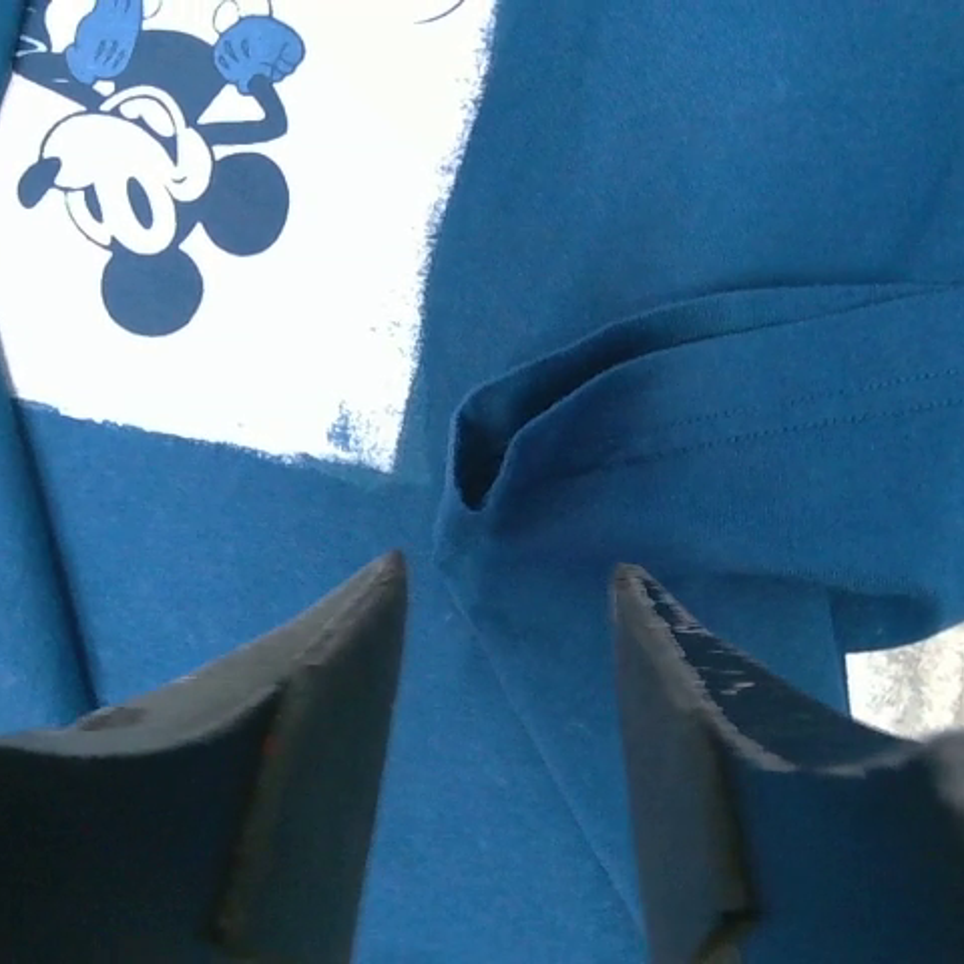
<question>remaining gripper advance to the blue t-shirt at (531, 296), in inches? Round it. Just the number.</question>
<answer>3</answer>
